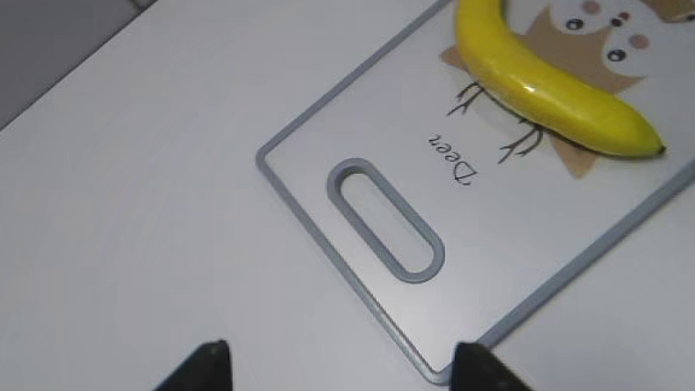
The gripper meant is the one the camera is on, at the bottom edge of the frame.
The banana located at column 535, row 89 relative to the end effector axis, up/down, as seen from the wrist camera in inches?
Up 0.7 inches
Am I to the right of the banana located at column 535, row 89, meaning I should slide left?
No
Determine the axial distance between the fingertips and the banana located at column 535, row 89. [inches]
Approximately 11.5 inches
